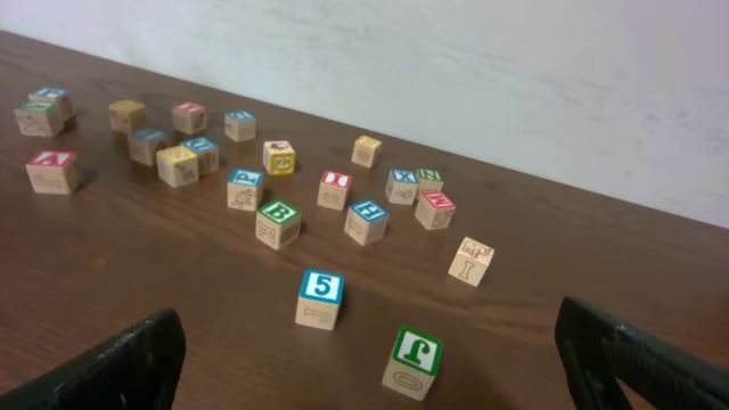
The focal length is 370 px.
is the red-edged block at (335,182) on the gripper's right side no
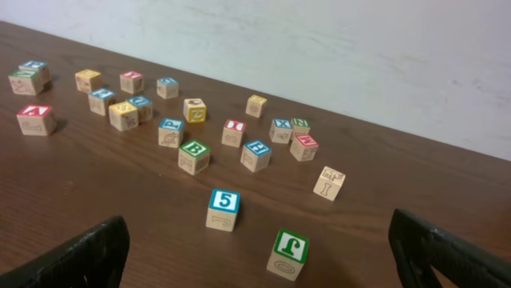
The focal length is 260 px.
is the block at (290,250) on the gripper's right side yes
